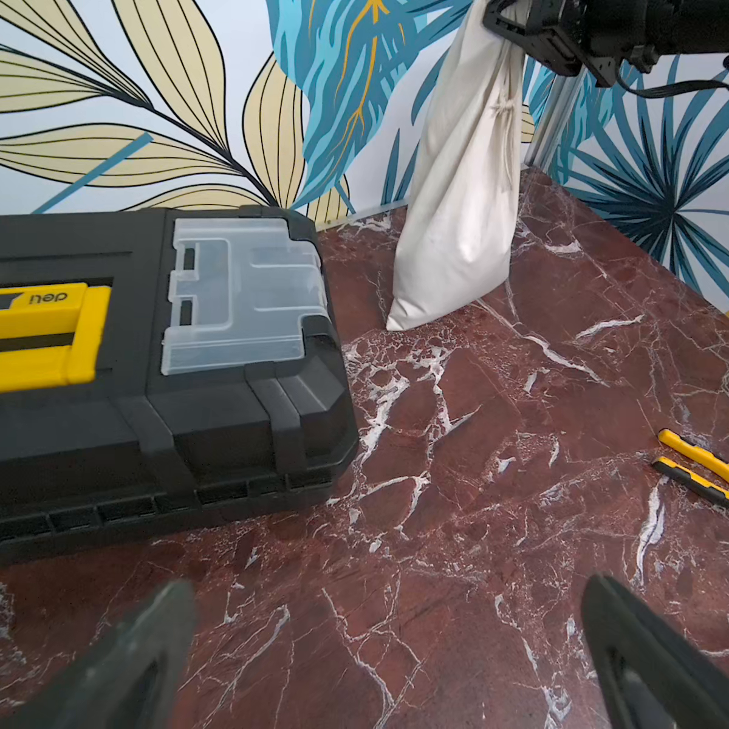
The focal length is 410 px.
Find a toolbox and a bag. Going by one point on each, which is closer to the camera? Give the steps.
Toolbox: at (73, 383), depth ≈ 22.3 cm
Bag: at (462, 208), depth ≈ 40.3 cm
Compare the depths: 22.3 < 40.3
Closer: toolbox
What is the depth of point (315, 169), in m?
0.577
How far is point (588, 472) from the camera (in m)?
0.437
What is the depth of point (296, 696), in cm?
30.2
